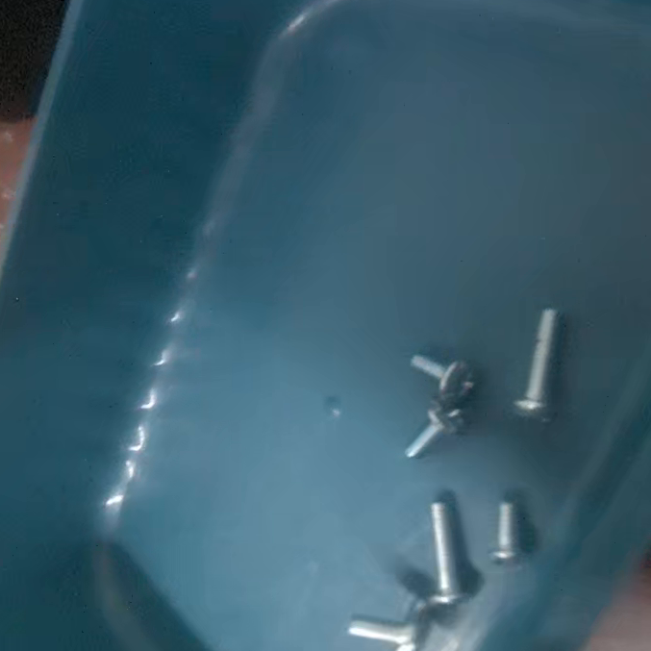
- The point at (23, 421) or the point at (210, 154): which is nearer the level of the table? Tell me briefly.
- It's the point at (210, 154).
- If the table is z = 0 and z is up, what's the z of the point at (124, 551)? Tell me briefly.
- Its height is 0.0 centimetres.
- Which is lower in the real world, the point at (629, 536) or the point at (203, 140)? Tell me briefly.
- It's the point at (203, 140).
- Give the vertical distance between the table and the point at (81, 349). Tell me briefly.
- It's 3.5 centimetres up.
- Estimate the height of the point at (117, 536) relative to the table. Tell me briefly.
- It's 0.0 centimetres up.
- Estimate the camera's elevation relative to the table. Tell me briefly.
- It's 16.4 centimetres up.
